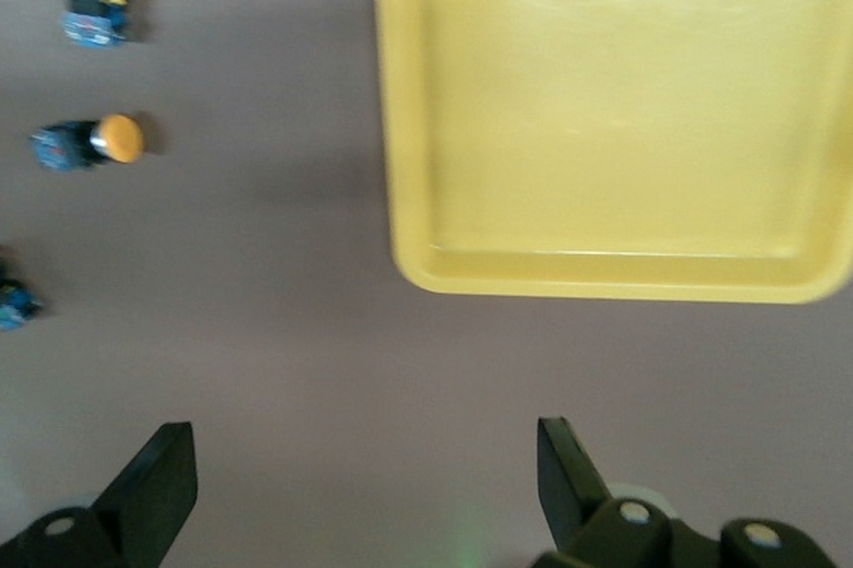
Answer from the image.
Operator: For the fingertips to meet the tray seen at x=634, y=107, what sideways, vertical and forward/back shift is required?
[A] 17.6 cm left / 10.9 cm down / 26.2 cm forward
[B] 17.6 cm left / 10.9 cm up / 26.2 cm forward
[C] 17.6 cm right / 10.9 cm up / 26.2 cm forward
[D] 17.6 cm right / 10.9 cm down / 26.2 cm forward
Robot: [C]
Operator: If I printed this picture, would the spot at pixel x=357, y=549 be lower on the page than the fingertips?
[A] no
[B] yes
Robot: [B]
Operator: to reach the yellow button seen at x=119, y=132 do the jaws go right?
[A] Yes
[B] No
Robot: [B]
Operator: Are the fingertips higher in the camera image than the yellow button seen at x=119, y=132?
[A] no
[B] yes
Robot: [A]
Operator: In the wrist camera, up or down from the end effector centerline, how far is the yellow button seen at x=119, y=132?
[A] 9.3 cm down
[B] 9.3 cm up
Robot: [B]
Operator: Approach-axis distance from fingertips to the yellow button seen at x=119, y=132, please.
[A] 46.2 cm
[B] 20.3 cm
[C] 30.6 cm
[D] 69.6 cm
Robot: [C]
